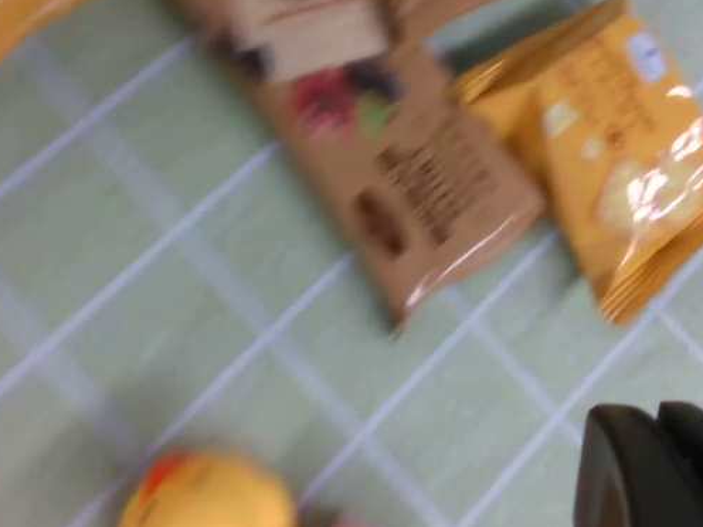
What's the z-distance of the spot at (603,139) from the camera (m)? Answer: 0.257
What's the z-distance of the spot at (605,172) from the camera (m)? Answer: 0.257
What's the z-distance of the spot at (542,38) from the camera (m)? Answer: 0.273
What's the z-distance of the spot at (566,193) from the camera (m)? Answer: 0.257
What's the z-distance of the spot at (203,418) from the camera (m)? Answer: 0.241
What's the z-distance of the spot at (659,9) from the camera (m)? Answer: 0.300
